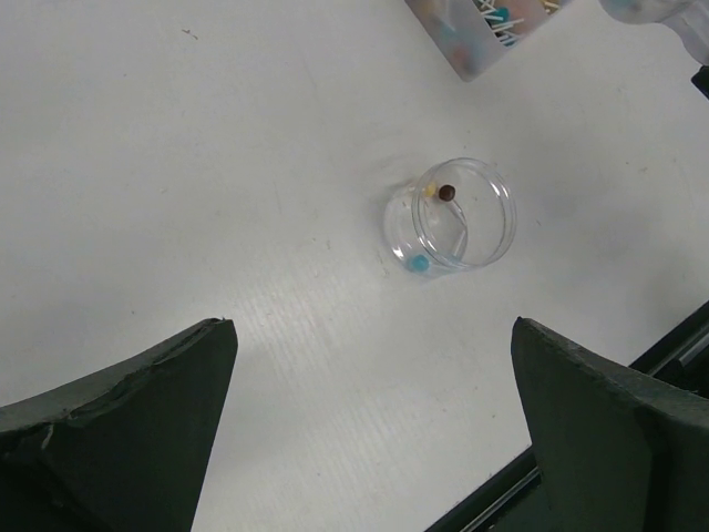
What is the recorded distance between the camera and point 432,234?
0.400 meters

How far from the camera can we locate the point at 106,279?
309 millimetres

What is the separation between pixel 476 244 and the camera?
41.6 cm

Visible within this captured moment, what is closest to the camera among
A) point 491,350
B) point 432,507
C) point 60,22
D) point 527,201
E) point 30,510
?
point 30,510

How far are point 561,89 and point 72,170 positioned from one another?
0.447 metres

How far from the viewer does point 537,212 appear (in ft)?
1.474

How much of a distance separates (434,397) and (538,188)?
8.81 inches

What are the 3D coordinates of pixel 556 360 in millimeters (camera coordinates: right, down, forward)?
(47, 22, 109)

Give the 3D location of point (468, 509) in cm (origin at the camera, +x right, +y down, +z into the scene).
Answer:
(9.0, 19.3, 37.4)

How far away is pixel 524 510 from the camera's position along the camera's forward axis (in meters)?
0.393

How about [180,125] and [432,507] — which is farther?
[432,507]

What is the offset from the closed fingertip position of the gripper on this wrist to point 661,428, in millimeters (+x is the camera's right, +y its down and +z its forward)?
(41, 4, -80)

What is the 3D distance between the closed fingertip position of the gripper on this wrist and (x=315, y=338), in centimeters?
20.8

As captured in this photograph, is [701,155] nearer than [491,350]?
No

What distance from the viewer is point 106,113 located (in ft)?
1.065

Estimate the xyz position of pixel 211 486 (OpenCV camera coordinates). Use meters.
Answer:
(-0.092, 0.142, 0.311)

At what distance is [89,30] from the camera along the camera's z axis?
32.9 centimetres

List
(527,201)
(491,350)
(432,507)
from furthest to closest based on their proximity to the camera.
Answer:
(527,201) > (491,350) > (432,507)

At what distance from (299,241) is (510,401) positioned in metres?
0.224

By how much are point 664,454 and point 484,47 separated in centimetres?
40.0

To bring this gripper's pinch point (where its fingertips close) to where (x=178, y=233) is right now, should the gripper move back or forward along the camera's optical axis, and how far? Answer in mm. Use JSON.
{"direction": "forward", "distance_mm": 180}

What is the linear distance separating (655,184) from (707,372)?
0.689ft

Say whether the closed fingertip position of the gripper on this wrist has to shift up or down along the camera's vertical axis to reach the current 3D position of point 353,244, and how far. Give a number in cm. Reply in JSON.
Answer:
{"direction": "up", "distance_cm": 3.7}

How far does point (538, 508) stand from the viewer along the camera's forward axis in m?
0.399

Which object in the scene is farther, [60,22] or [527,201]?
[527,201]

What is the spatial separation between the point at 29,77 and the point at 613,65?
21.67 inches

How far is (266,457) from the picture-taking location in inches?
12.85
